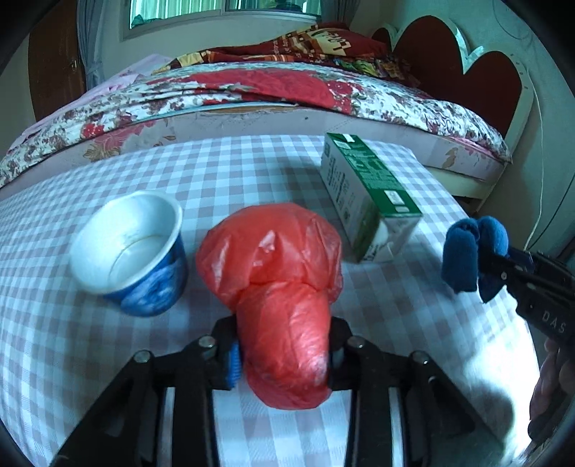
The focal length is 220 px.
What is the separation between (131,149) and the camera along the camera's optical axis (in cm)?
32.2

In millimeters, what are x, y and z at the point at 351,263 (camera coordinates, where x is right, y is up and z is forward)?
(55, -15, 164)

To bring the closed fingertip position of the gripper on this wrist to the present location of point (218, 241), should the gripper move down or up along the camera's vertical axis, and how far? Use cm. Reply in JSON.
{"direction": "up", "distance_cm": 3.6}

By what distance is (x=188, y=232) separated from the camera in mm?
176

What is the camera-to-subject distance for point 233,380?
6.4cm

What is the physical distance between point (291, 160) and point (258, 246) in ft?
0.674

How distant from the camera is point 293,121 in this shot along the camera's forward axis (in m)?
0.348

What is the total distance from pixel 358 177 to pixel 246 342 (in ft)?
0.430

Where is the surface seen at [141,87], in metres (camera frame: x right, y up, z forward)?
(-0.278, 0.313, 0.285)

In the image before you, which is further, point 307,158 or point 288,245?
point 307,158

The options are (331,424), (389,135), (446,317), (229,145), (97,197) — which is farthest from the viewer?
(389,135)

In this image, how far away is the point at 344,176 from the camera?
0.564ft

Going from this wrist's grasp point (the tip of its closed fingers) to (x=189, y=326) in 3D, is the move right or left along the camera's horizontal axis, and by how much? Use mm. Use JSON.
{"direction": "left", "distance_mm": 59}

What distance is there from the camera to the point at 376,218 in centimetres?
13.0

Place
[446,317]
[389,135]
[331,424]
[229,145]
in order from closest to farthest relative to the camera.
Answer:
[331,424] → [446,317] → [229,145] → [389,135]

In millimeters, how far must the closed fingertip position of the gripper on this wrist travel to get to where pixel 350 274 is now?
61

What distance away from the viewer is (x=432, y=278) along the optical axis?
156 millimetres

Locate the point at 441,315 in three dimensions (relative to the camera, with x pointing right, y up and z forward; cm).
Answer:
(12.8, -5.6, 13.4)

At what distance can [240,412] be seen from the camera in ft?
0.312

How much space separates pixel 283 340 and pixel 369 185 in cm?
12.0

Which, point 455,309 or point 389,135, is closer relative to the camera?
point 455,309

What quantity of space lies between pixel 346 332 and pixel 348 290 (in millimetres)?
71

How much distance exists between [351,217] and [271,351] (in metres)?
0.129

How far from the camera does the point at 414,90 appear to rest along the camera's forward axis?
75.1 centimetres

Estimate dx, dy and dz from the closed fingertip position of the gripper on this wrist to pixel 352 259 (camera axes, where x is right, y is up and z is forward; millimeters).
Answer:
(56, 23, 36)

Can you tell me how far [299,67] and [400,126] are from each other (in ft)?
1.200

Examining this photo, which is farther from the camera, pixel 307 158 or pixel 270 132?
pixel 270 132
